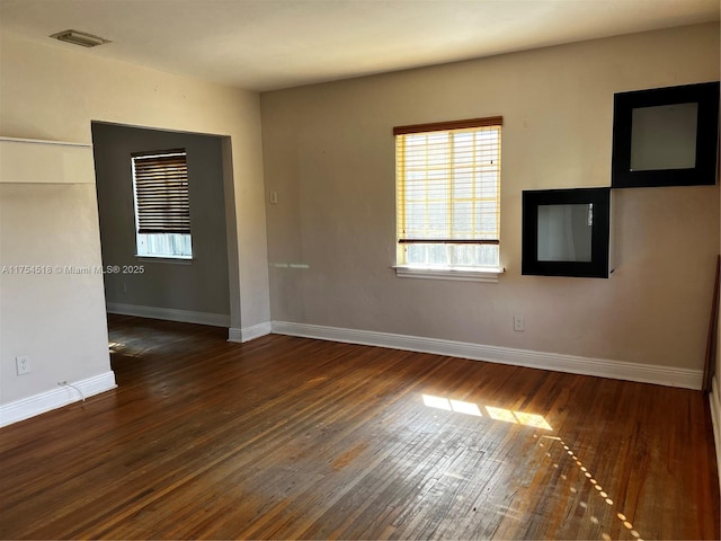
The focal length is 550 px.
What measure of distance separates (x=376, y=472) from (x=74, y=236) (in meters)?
2.77

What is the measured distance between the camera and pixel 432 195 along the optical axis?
4.86m

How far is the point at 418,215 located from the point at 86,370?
3.00 m

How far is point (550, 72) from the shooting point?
4207mm

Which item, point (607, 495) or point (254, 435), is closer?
point (607, 495)

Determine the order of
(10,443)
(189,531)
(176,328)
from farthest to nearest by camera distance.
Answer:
(176,328), (10,443), (189,531)

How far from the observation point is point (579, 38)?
399 cm

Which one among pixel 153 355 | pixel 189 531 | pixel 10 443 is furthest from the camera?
pixel 153 355

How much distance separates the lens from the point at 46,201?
3.80 metres

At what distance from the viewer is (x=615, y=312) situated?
13.6 ft

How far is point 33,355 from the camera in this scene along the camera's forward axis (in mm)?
3773

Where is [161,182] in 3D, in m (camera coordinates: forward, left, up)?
(6.63, 2.41, 1.07)

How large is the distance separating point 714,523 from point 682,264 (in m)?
2.07

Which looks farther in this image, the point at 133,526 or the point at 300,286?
the point at 300,286

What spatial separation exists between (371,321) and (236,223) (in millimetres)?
1661

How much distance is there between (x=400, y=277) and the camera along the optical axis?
5105 mm

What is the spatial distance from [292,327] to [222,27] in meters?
3.15

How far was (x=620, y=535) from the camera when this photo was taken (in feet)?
7.49

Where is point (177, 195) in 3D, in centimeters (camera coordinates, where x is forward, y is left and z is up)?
(650, 217, 89)

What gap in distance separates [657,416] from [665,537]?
53.8 inches

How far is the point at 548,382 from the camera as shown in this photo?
13.7 feet

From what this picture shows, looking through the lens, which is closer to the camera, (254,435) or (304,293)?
(254,435)

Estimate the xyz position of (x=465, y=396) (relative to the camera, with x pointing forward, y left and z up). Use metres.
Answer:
(3.94, -0.76, -0.90)
